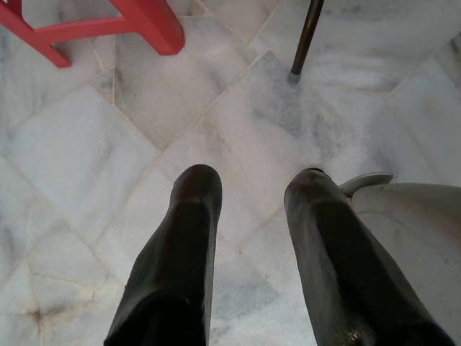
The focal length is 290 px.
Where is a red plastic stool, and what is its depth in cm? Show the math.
Location: (151, 18)
Edges: (14, 33), (183, 33)
Span in the image = 183 − 14 = 169 px
Physical span ≈ 33.6 cm
Distance = focal length × physical span ÷ span in the image = 290 × 33.6 ÷ 169 = 57.7 cm
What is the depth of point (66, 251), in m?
0.701
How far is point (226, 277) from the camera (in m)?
0.644
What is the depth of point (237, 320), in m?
0.641
